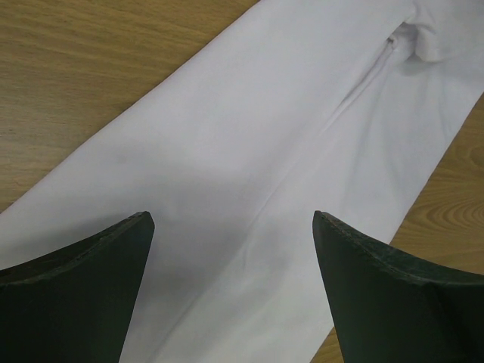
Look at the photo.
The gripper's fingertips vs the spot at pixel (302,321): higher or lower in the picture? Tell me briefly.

In the picture, the gripper's fingertips appear higher than the spot at pixel (302,321).

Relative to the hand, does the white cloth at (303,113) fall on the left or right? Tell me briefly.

Easy: right.

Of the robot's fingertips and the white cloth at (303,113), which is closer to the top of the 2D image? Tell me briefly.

The white cloth at (303,113) is nearer the top of the 2D image than the robot's fingertips.

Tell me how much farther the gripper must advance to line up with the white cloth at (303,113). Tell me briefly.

Looks like 0.098 metres.

